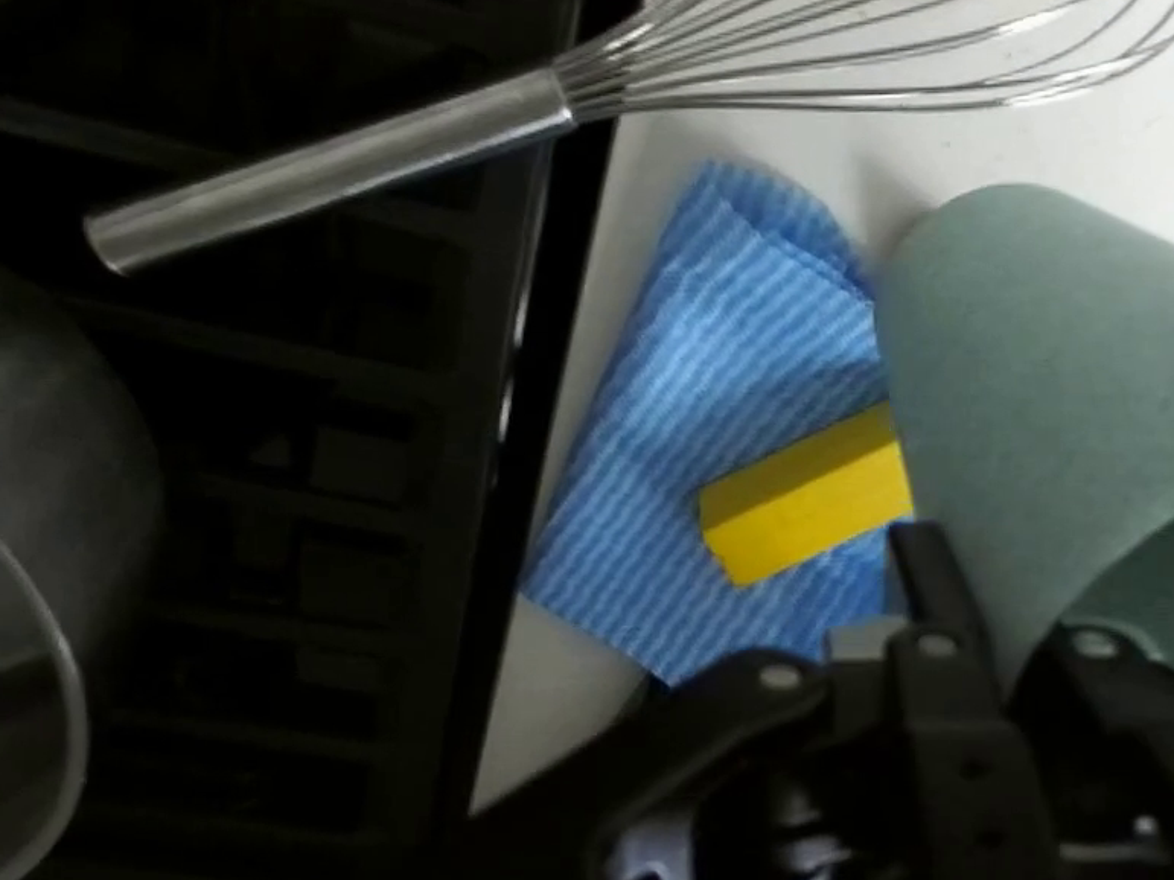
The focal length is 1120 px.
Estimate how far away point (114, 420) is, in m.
0.304
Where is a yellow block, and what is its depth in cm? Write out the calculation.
Location: (821, 492)
Edge pixels: (786, 448), (829, 547)
Apparent span = √((829 - 786)² + (547 - 448)²) = 108 px
Real span ≈ 3.6 cm
Depth = focal length × real span / apparent span = 1120 × 3.6 / 108 = 37.3 cm
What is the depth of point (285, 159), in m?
0.279
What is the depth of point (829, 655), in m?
0.138
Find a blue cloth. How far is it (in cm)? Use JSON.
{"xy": [746, 358], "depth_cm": 35.5}
